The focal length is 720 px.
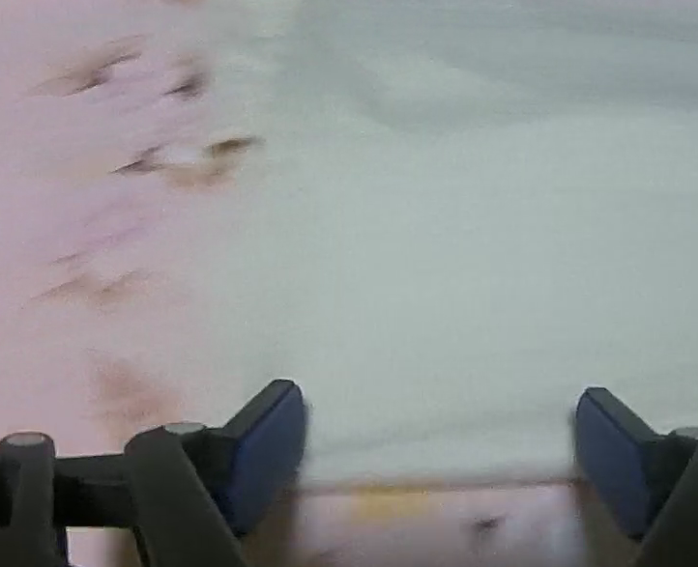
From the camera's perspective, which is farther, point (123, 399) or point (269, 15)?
point (269, 15)

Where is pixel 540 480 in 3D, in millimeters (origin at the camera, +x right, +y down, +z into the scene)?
(43, 46, 156)

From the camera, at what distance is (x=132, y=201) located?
0.212 meters

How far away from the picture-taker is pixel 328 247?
20.1cm

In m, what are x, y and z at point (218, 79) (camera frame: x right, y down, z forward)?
(-0.052, -0.077, 0.266)

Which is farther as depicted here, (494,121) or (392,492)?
(494,121)

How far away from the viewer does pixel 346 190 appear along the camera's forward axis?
218 millimetres

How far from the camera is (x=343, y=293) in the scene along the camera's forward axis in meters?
0.190

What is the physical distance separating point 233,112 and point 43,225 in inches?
3.20

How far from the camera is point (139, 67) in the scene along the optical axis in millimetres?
273

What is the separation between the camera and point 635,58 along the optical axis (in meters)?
0.301

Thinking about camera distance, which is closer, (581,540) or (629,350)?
(581,540)

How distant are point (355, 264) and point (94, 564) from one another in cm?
10.5

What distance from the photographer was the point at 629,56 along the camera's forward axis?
30.2 cm

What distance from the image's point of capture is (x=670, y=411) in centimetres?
17.1

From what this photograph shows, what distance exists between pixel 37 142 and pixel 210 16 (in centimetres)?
10.8

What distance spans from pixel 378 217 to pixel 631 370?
85 mm

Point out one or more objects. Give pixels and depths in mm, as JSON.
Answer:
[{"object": "white garment", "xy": [556, 193], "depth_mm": 225}]
